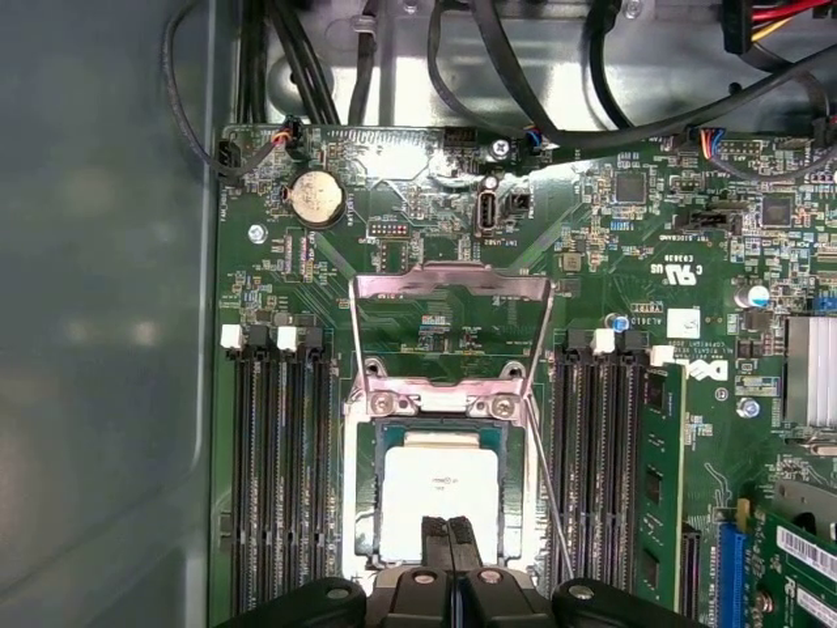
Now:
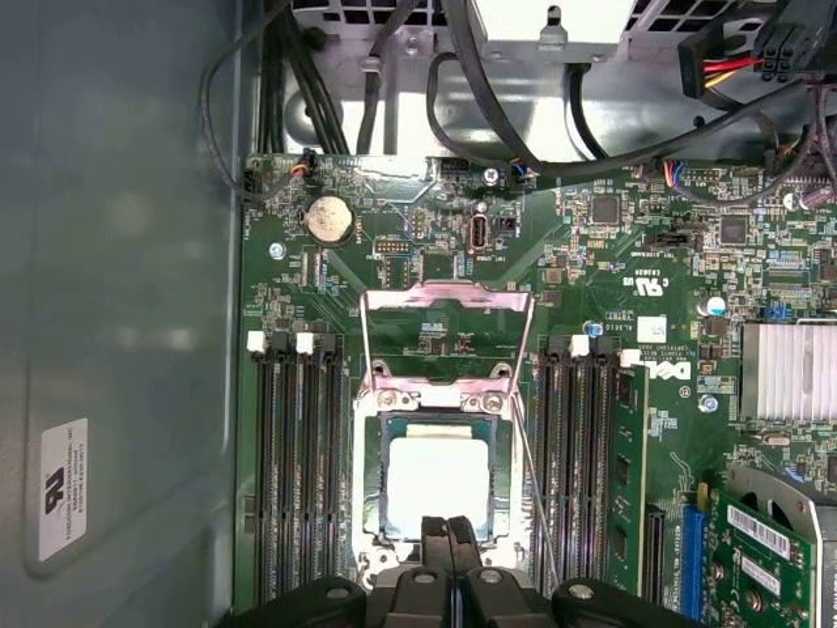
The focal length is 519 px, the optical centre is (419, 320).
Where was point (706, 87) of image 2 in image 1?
[753, 40]
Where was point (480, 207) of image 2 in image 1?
[489, 183]
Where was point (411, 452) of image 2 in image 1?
[410, 462]
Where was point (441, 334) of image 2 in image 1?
[444, 328]
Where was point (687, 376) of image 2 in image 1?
[723, 376]
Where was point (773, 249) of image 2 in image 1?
[822, 231]
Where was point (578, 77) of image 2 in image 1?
[599, 38]
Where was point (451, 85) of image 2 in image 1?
[456, 47]
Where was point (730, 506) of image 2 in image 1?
[780, 528]
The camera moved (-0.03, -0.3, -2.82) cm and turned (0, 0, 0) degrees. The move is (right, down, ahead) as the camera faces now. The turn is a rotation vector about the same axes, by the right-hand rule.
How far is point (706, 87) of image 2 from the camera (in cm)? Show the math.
In image 1: (753, 40)
Lens distortion: small
Corrected for the turn = (753, 40) rotated by (0, 0, 0) degrees = (753, 40)
Parallax in x = 753 - 706 = 47 px
Pixels from centre = 753 - 419 = 334 px
Depth = (focal length * move right - pixels from centre * move ahead) / parallax = (519 * (-0.03) - 334 * (-2.82)) / 47 = (-15.57 - (-941.88)) / 47 = 926.31 / 47 = 19.7 cm
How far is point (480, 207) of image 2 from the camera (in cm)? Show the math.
In image 1: (489, 183)
Lens distortion: small
Corrected for the turn = (489, 183) rotated by (0, 0, 0) degrees = (489, 183)
Parallax in y = 183 - 207 = -24 px
Pixels from centre = 183 - 320 = -137 px
Depth = (focal length * move down - pixels from centre * move ahead) / parallax = (519 * (-0.3) - (-137) * (-2.82)) / (-24) = (-155.7 - 386.34) / (-24) = -542.04 / (-24) = 22.6 cm
